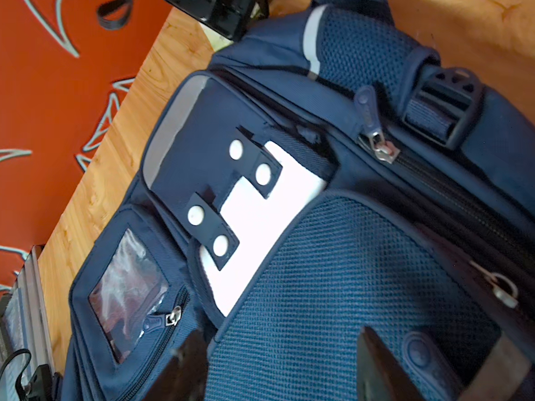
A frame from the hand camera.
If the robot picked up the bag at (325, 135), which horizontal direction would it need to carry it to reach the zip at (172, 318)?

left

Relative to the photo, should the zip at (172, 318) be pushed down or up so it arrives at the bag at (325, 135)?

up

